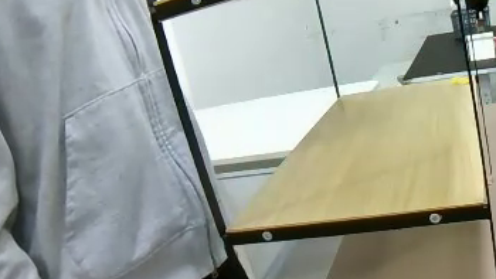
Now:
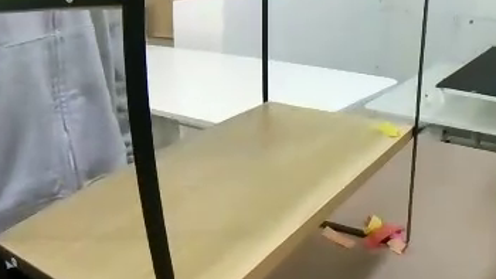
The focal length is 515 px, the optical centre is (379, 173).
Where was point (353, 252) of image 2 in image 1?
hidden
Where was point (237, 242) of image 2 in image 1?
[452, 155]
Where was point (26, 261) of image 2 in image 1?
[292, 224]
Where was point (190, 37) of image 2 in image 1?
hidden
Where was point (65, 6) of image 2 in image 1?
out of view
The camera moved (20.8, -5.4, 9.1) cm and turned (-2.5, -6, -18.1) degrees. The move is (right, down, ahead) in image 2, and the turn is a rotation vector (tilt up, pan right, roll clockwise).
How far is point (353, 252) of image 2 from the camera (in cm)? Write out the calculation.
Match in image 1: hidden, so can't triangulate
Depth ≈ 62.6 cm
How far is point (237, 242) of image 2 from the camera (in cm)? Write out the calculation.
Match in image 1: (452, 155)
Lens distortion: small
Corrected for the turn = (452, 155) rotated by (2.5, 6, 18.1) degrees = (513, 165)
Disparity in x = 513 - 237 = 276 px
Pixels from centre = 513 - 379 = 134 px
Depth = (focal length * move right - pixels from centre * move ahead) / disparity = (515 * 20.8 - 134 * 9.1) / 276 = (10712 - 1219.4) / 276 = 9492.6 / 276 = 34.4 cm
